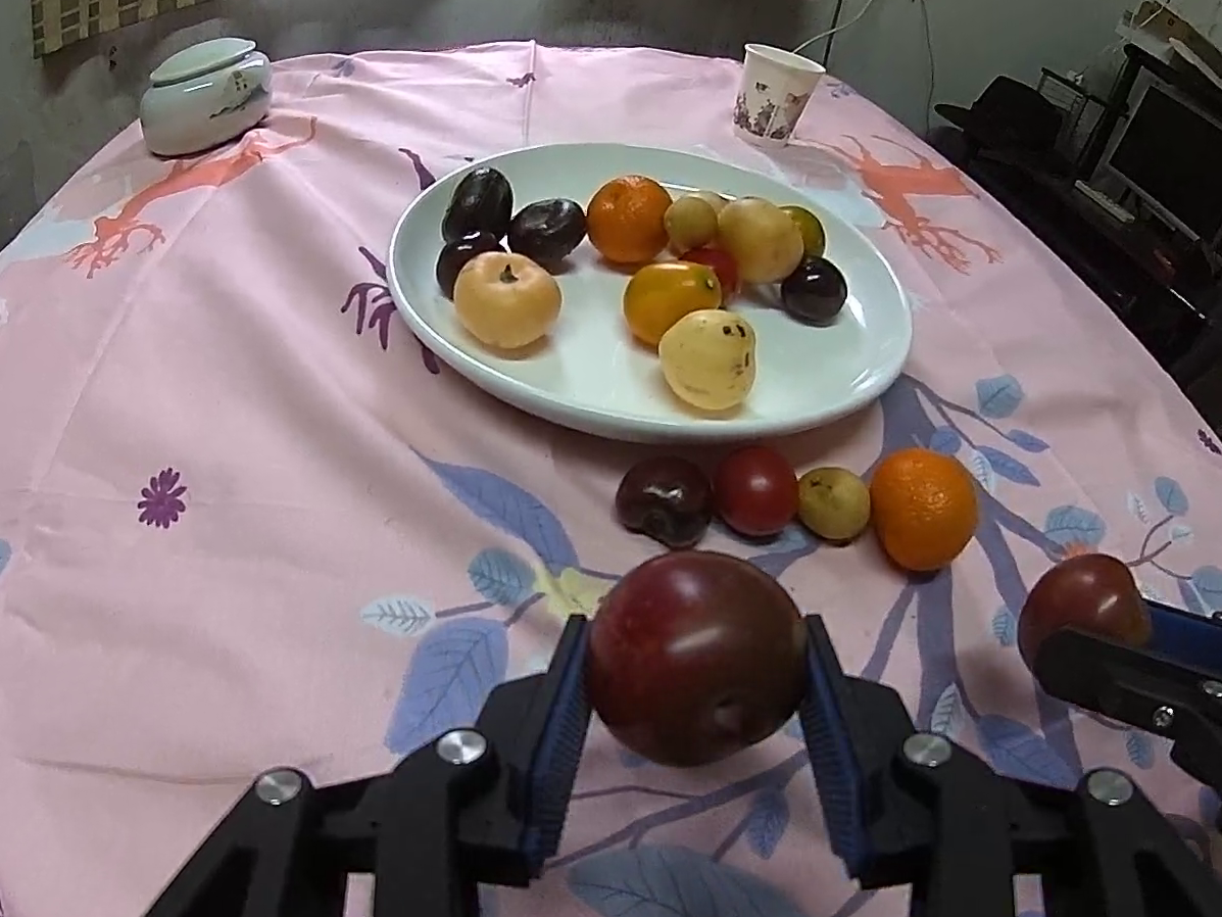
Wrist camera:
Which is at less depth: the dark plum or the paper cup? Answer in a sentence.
The dark plum sits closer.
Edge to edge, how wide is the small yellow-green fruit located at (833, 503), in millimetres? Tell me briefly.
About 27 mm, judging by the image.
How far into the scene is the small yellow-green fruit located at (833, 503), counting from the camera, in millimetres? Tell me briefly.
About 221 mm.
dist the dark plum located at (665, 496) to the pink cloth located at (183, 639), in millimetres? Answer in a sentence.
I get 174 mm.
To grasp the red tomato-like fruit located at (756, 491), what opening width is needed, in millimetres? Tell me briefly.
About 29 mm, judging by the image.
